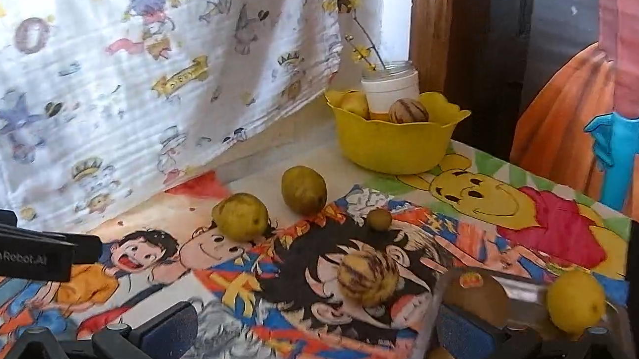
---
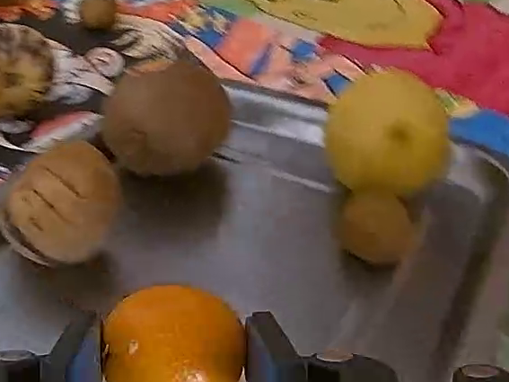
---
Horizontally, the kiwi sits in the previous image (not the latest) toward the right.
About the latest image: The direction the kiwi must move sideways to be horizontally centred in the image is right.
